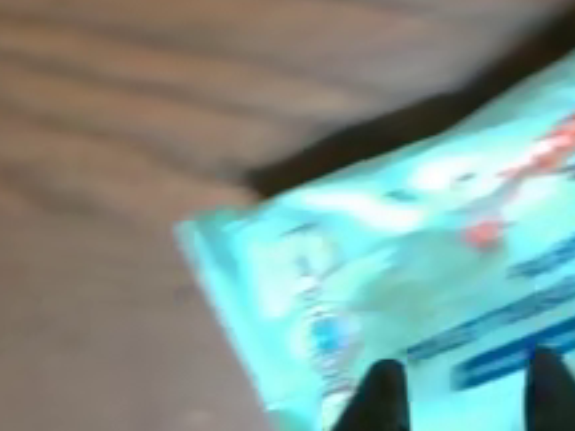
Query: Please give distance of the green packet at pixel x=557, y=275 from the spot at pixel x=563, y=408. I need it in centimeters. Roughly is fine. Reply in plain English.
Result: approx 8 cm
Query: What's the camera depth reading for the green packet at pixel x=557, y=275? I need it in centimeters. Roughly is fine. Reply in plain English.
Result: Approximately 16 cm.
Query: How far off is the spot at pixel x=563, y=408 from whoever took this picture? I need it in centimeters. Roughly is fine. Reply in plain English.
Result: The camera is 8 cm from the spot at pixel x=563, y=408.
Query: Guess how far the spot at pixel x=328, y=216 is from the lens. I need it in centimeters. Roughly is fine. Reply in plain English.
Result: Maybe 18 cm.
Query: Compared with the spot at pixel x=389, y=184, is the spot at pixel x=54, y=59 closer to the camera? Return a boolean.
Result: false
